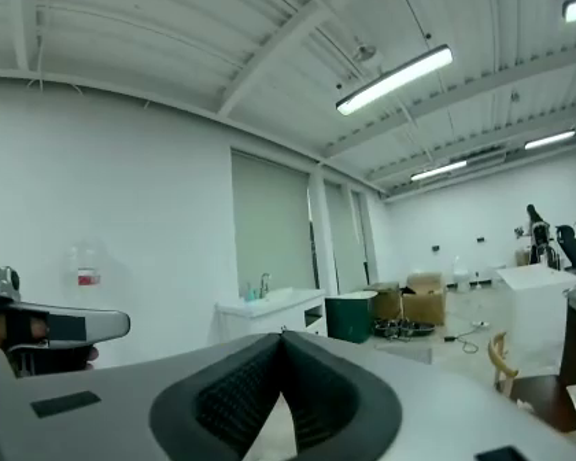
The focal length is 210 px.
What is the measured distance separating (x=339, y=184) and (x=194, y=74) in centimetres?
307.7

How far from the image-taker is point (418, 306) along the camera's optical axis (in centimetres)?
247.1

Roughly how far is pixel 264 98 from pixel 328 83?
71.3 cm

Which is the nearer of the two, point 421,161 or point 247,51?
point 247,51

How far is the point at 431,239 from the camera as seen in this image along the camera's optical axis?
411.4 cm

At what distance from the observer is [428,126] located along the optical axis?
262.4 cm

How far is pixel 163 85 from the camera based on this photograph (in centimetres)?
153.9

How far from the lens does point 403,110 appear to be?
2029 millimetres

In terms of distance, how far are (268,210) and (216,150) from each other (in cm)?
94.5

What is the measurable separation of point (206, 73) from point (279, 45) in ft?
2.615

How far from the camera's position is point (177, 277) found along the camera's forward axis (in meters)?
1.575

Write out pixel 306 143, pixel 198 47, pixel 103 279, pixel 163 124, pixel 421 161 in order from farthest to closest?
pixel 421 161 > pixel 306 143 > pixel 163 124 > pixel 198 47 > pixel 103 279

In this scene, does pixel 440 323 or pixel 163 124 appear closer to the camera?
pixel 163 124

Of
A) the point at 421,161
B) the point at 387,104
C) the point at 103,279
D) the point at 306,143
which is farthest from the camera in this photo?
the point at 421,161

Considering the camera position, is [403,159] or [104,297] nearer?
[104,297]

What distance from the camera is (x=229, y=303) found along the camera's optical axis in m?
1.774

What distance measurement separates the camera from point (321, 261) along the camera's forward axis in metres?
3.036

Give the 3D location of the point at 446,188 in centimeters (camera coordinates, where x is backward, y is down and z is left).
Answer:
(-393.4, -92.4, -354.2)

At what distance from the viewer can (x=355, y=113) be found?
2391 mm

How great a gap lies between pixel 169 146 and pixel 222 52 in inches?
38.28

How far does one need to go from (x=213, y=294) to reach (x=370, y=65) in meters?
2.362

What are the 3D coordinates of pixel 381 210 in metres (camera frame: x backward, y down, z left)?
(-4.774, -0.480, -2.283)

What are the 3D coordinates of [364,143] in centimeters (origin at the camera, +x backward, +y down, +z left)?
(-276.2, -125.6, -110.1)
